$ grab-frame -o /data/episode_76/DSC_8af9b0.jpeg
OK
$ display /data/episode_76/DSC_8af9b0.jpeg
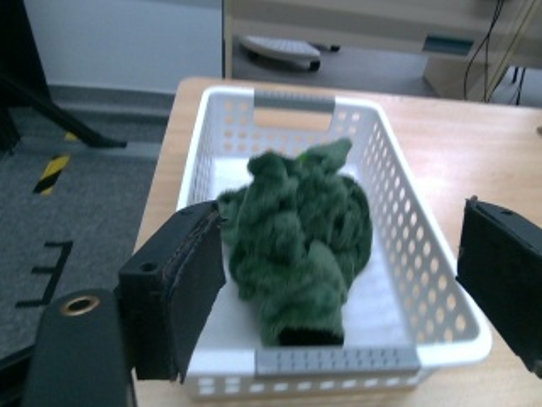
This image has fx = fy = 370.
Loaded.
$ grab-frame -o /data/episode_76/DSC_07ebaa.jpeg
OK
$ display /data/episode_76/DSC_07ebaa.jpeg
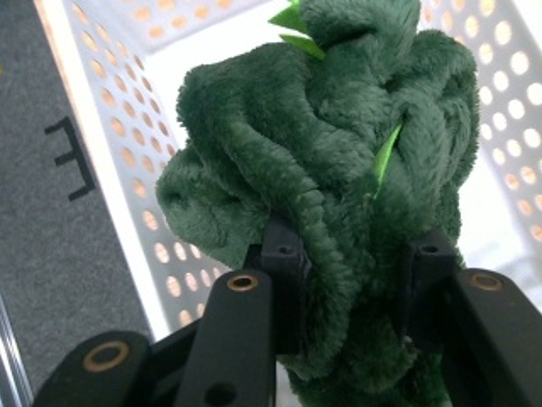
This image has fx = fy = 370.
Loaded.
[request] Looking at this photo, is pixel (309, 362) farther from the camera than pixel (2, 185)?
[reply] no
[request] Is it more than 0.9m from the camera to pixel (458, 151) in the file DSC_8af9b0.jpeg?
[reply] no
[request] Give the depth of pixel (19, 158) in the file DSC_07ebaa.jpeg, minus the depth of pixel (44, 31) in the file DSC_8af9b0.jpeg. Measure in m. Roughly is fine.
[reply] -0.39m
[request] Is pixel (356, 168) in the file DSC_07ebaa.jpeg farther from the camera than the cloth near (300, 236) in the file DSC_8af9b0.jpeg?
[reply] no
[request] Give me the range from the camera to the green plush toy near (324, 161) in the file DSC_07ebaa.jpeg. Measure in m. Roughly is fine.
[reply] 0.07m
